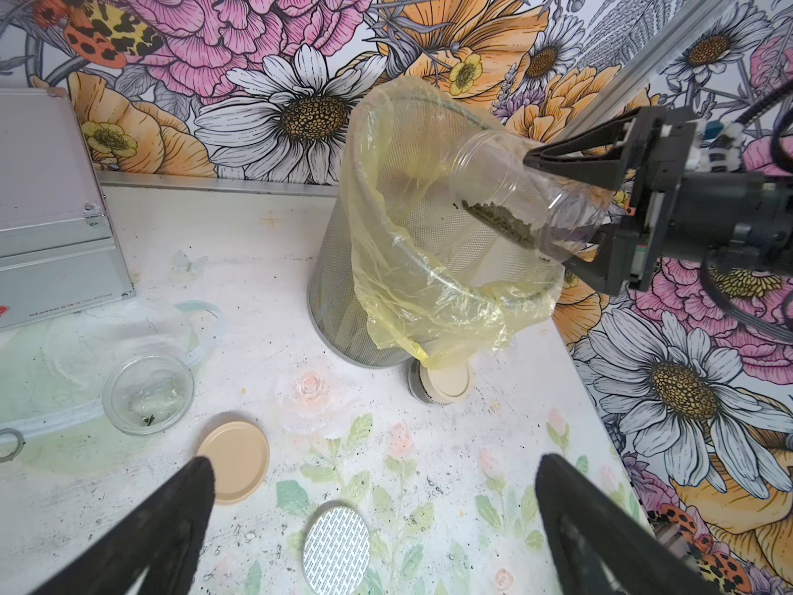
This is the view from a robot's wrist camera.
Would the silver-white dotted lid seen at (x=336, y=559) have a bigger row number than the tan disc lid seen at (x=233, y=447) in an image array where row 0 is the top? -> yes
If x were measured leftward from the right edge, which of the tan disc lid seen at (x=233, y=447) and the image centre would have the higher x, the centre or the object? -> the object
